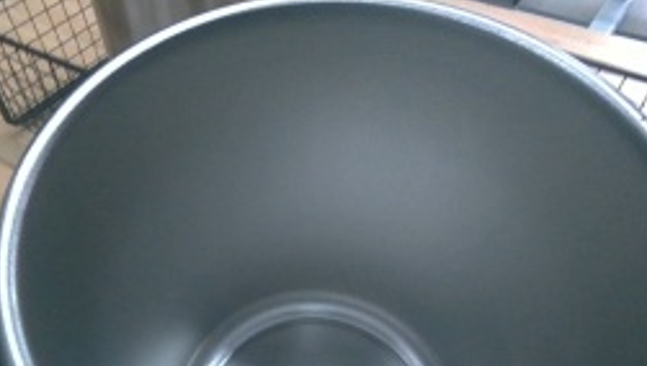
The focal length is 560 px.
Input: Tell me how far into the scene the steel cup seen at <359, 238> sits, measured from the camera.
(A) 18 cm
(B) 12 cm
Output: B
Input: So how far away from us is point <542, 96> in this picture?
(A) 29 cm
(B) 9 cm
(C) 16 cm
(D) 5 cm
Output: B
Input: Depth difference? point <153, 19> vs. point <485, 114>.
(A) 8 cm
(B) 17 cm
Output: B
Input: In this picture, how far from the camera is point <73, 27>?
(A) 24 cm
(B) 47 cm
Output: B
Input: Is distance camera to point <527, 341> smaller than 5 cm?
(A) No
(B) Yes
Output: A
